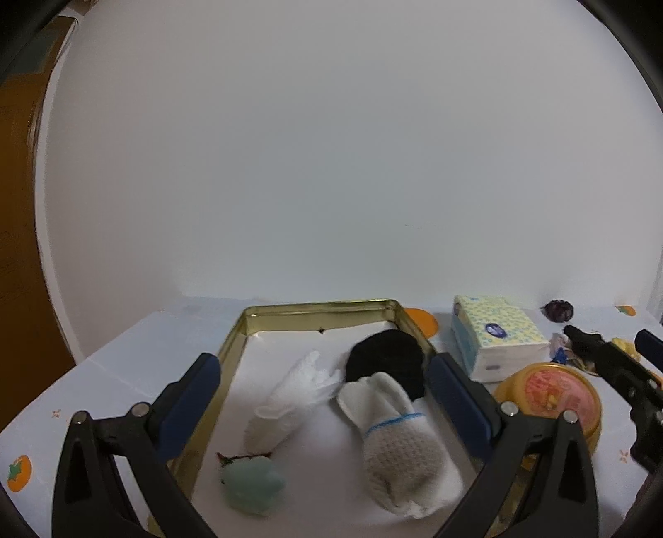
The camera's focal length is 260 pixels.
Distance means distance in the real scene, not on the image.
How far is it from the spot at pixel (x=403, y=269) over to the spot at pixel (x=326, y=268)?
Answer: 12.3 cm
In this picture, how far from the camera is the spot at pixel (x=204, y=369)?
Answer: 8.6 cm
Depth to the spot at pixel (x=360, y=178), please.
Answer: 34.7 cm
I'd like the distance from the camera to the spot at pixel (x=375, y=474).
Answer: 11.7 cm
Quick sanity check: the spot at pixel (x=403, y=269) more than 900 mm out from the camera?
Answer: no
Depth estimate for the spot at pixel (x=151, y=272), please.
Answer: 48.0 cm
